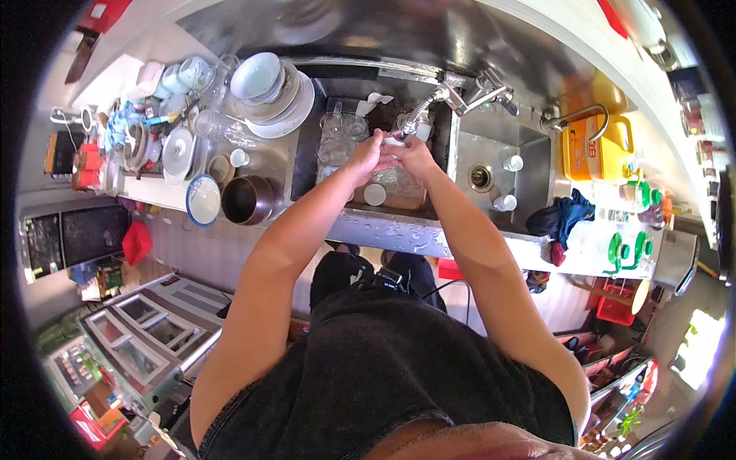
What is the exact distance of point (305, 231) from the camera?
0.35m

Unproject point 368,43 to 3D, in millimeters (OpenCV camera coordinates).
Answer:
(-24, -635, 647)

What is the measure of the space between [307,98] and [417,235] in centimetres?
47.2

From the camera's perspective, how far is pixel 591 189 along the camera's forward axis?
0.62 m

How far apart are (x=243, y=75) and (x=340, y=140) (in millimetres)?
424

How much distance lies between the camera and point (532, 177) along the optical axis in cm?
73.0

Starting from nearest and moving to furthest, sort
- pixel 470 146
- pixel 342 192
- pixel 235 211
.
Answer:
pixel 342 192
pixel 235 211
pixel 470 146

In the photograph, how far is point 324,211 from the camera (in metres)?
0.38

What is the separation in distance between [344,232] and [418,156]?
27.6 cm

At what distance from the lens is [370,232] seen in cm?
61.5

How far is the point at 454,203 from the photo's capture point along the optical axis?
407 mm

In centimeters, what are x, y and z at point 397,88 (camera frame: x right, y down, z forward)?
(7.5, -45.5, 69.1)

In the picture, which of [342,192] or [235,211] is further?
[235,211]

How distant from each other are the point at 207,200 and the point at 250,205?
21.0cm

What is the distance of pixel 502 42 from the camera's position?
39.4cm

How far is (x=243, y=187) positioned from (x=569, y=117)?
38.75 inches

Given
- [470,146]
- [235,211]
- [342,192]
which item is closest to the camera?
[342,192]

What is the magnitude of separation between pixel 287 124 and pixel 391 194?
41.5 centimetres

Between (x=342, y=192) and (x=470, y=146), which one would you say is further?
(x=470, y=146)

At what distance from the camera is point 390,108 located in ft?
2.37

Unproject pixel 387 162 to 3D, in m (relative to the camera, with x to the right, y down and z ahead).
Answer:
(0.030, -0.153, 0.565)

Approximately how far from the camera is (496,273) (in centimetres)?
33.2
